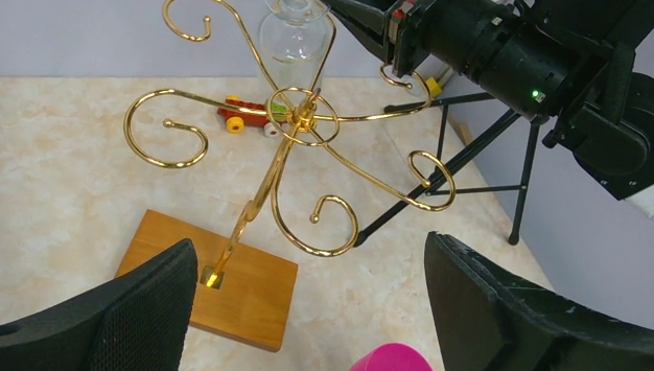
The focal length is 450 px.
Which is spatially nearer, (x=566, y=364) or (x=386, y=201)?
(x=566, y=364)

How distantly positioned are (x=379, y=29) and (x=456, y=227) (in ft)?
1.81

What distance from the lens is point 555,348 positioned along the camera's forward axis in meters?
0.07

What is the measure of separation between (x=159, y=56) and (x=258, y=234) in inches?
12.52

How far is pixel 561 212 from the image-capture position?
88.7 cm

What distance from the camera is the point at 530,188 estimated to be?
0.93 meters

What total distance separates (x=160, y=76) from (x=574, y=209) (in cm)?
78.7

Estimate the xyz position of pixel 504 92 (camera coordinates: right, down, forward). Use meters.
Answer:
(0.129, -0.068, 0.333)

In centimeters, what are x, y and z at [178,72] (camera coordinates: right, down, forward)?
(-24.5, -18.5, 73.5)

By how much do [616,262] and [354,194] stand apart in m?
0.49

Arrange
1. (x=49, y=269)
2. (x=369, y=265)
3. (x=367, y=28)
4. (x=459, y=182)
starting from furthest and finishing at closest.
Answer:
(x=459, y=182) → (x=369, y=265) → (x=49, y=269) → (x=367, y=28)

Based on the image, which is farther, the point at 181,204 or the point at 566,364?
the point at 181,204

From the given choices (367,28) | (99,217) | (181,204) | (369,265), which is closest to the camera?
(367,28)

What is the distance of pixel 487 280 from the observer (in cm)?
10.3

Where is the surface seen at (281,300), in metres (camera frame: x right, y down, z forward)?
(-0.059, 0.148, 0.580)

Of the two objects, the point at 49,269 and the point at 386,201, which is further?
the point at 386,201

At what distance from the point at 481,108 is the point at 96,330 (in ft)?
3.38

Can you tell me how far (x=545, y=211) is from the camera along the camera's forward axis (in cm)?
91.3

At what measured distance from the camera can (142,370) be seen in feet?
0.32

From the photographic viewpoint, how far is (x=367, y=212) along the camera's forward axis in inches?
29.77

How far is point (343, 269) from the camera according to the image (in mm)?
673

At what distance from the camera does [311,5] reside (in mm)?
378

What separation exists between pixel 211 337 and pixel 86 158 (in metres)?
0.29
